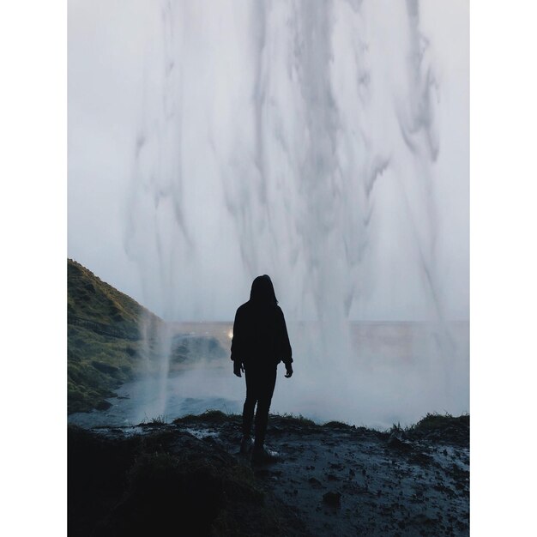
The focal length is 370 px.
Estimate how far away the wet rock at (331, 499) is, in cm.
470.3
